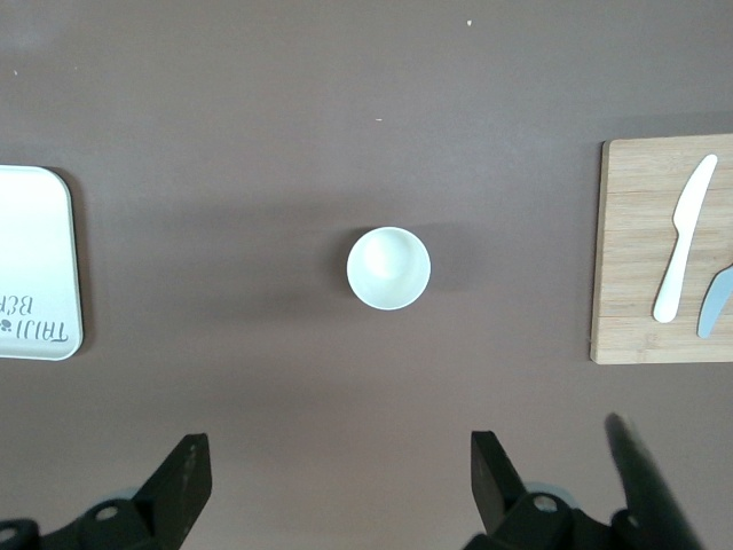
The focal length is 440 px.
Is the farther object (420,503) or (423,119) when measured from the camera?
(420,503)

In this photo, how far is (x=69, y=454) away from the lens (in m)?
0.550

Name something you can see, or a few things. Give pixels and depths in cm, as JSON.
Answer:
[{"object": "wooden cutting board", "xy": [664, 253], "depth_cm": 45.6}]

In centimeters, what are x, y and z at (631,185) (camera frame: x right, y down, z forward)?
(26.5, -9.3, 44.5)

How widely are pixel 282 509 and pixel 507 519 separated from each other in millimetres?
528

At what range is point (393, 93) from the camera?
0.448 metres

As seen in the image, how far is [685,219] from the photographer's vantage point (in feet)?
1.466

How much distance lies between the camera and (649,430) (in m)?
0.508

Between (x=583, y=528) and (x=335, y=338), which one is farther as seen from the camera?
(x=335, y=338)

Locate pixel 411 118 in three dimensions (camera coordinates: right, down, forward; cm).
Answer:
(4.3, -16.2, 45.2)

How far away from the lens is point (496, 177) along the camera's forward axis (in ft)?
1.510

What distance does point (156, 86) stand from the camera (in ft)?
1.497

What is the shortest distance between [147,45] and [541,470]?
25.22 inches

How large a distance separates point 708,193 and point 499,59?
9.82 inches

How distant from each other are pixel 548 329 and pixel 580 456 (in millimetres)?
164

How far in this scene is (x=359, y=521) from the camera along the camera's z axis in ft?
1.804

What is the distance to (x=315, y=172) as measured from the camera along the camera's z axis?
0.468 meters

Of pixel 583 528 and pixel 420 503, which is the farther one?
pixel 420 503
